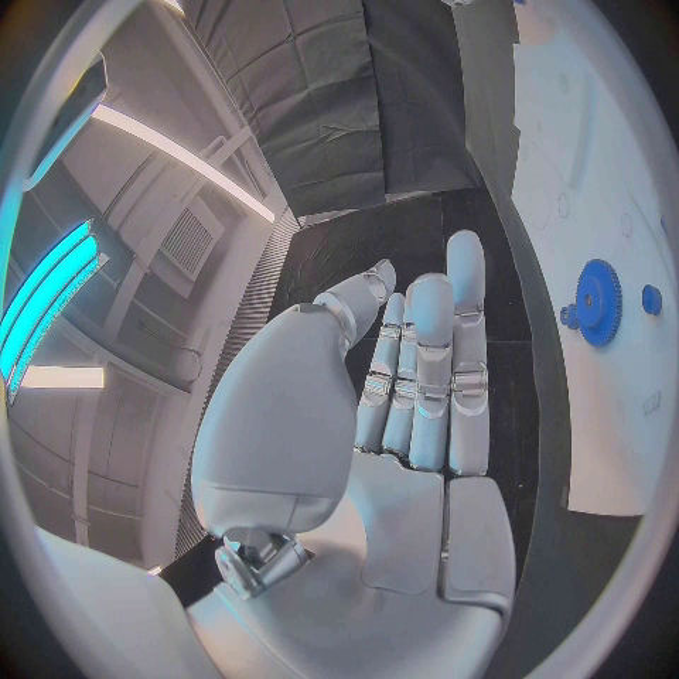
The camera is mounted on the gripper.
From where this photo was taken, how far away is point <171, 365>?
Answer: 1299 millimetres
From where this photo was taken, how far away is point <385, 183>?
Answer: 1012 millimetres
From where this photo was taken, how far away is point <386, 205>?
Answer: 1134 millimetres
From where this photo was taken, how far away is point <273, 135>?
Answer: 825 millimetres
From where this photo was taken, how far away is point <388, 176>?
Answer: 976 millimetres
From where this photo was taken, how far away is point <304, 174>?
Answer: 1019 millimetres
